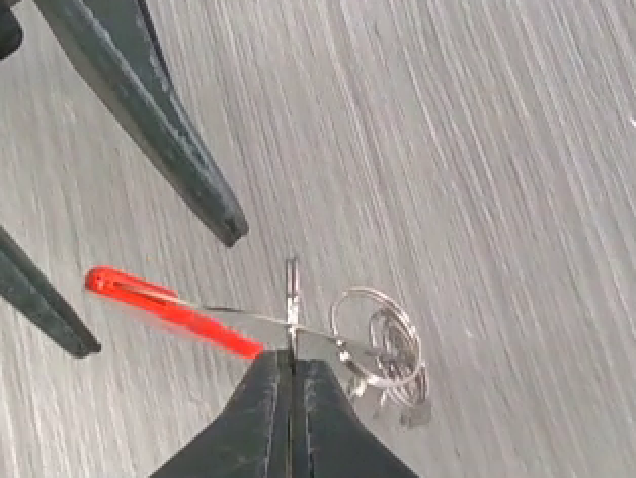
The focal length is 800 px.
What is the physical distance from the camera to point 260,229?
39.1 centimetres

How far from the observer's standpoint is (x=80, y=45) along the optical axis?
0.537ft

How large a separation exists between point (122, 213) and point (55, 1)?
0.235 metres

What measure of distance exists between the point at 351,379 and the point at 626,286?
0.145m

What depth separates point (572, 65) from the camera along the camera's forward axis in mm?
424

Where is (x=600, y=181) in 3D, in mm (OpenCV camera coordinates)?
(144, -29, 406)

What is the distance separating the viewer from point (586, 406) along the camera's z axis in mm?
374

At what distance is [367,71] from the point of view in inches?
16.42

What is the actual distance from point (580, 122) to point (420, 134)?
8.4cm

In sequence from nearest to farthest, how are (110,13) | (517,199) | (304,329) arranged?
(110,13) → (304,329) → (517,199)

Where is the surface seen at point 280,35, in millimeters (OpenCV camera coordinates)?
(-20, -106, 420)

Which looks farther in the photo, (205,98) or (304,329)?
(205,98)

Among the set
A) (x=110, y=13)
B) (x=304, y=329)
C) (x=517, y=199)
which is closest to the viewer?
(x=110, y=13)

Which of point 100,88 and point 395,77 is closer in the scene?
point 100,88

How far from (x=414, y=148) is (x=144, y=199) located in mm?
137

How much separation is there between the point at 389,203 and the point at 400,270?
0.035m

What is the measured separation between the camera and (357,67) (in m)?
0.417

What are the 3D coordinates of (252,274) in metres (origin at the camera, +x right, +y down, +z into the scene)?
(-0.032, 0.017, 0.384)

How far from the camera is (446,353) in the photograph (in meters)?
0.378

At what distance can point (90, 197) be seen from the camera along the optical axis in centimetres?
39.1

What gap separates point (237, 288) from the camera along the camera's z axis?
15.03 inches

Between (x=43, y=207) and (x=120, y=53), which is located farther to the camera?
(x=43, y=207)

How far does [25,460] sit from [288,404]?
0.938ft
